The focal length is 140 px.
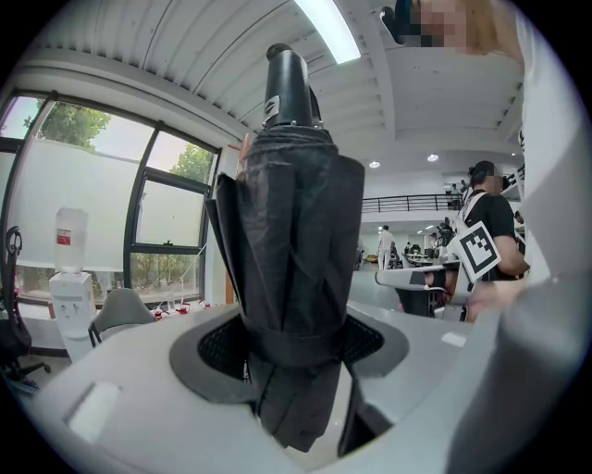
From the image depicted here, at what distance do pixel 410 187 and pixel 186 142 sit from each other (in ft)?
29.525

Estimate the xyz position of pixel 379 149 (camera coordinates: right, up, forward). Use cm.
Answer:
(150.8, 152.7, 203.3)

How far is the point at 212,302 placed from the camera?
148.7 cm

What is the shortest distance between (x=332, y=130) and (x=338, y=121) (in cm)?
21.1

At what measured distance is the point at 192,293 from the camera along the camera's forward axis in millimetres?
1582

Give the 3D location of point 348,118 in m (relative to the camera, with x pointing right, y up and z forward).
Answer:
(0.762, 1.680, 1.581)

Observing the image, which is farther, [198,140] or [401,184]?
[401,184]

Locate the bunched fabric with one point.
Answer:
[297,277]

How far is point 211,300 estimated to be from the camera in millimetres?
1523

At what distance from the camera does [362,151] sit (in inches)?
86.75

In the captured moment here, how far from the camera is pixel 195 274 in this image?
163.5 centimetres

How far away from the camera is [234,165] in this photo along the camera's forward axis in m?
1.789

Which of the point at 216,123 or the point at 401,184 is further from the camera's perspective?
the point at 401,184

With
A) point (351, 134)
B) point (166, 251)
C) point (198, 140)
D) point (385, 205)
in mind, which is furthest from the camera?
point (385, 205)

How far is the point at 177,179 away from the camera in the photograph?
1349 millimetres

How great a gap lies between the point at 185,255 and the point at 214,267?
476 millimetres

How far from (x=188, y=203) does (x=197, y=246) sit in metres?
0.588

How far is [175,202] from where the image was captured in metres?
1.381
